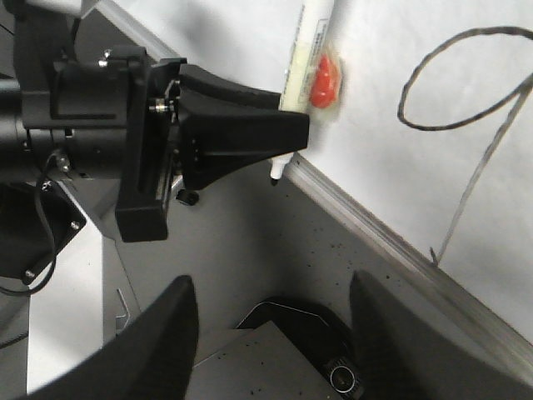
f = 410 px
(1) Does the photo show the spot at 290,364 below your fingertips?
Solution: yes
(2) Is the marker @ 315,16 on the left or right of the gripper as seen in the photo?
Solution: right
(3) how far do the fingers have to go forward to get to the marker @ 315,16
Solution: 12.5 cm
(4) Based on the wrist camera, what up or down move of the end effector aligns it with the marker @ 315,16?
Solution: up by 8.1 cm
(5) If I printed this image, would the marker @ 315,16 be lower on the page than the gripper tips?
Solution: no
